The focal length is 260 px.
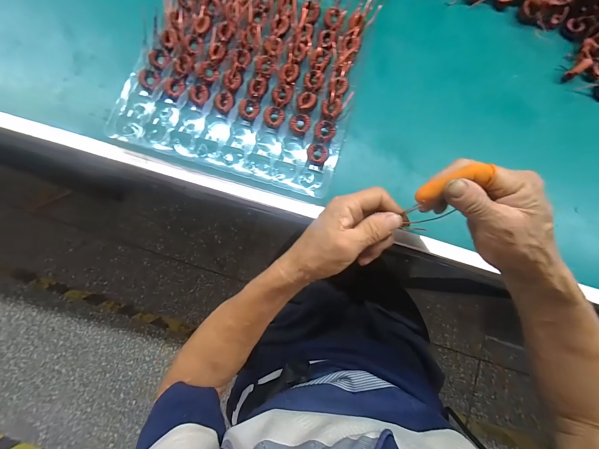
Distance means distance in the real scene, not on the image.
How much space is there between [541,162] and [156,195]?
1.144m

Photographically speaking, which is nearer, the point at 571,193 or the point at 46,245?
the point at 571,193

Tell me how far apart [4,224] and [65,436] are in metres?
0.890

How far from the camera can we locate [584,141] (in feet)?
1.163

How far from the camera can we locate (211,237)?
3.381 feet

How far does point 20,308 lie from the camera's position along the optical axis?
3.076 ft

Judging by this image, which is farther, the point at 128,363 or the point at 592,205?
the point at 128,363

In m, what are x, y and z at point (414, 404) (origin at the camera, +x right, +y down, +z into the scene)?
(0.138, 0.214, 0.308)

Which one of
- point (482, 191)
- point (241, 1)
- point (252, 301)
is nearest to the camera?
point (482, 191)

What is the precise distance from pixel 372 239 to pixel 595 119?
1.313ft

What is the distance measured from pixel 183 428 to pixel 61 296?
105.8 cm

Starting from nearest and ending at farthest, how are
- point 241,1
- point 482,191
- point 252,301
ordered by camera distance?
point 482,191
point 252,301
point 241,1

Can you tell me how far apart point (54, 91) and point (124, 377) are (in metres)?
0.961

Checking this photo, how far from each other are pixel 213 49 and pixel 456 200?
356 millimetres

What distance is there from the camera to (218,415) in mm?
294

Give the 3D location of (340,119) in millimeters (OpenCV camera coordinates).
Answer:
(53, -136, 335)

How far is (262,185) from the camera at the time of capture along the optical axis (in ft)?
1.052

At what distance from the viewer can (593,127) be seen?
35.5 centimetres

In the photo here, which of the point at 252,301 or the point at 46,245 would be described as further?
the point at 46,245

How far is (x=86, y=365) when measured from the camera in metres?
0.912

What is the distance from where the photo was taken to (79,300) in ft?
3.115

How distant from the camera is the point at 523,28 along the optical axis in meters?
0.381

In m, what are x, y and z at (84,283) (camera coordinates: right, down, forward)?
(-0.804, 0.220, 0.964)
